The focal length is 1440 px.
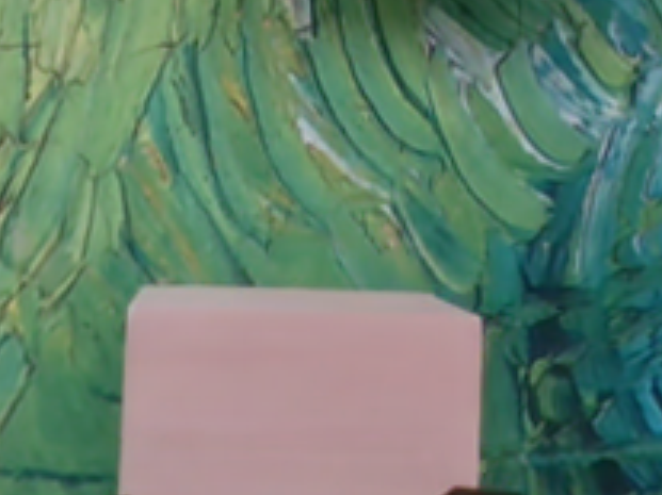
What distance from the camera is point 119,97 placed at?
0.980 feet

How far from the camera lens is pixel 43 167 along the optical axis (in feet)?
0.97

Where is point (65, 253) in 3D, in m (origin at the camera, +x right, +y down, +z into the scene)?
(-0.055, 0.001, 0.298)

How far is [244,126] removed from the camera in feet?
0.99

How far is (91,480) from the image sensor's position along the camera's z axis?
29.9cm

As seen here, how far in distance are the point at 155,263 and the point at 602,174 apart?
0.321ft

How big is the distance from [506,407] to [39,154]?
112 millimetres

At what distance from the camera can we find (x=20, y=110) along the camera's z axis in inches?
11.66

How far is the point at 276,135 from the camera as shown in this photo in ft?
0.99

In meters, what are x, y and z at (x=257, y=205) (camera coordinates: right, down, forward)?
(-0.015, -0.009, 0.303)

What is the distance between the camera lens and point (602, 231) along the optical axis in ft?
1.03

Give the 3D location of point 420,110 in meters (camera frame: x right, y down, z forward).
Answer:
(0.019, -0.029, 0.307)

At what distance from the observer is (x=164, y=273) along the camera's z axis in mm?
301

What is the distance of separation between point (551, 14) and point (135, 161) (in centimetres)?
9.5

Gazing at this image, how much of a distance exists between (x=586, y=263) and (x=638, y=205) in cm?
1.7

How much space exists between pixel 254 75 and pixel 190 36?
16mm

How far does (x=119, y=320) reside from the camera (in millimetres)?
299
